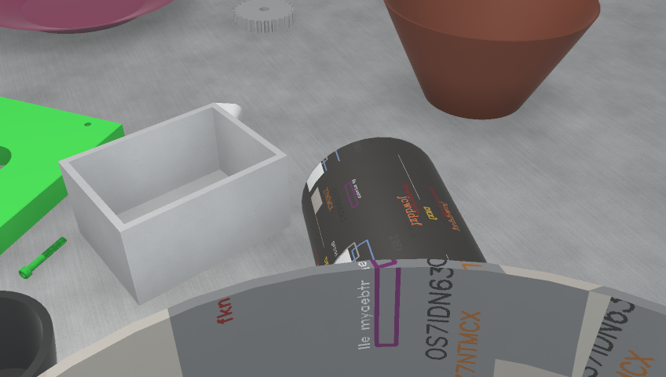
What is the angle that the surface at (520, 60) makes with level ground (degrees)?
65
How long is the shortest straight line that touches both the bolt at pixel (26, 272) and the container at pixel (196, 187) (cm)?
1
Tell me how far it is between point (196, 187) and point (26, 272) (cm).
11
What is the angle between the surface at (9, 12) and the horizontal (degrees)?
21
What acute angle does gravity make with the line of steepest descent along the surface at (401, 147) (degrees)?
71
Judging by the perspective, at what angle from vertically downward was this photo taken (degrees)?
52
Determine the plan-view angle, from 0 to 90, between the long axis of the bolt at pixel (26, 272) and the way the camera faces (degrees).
24
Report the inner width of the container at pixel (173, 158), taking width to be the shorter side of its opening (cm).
7
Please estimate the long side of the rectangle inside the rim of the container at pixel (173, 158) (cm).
9
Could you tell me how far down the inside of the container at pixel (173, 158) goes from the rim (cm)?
5
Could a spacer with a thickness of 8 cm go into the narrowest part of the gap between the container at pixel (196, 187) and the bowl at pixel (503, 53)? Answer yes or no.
Yes.
